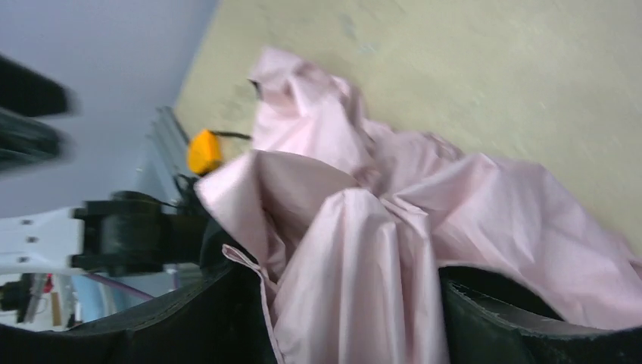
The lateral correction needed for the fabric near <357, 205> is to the right.
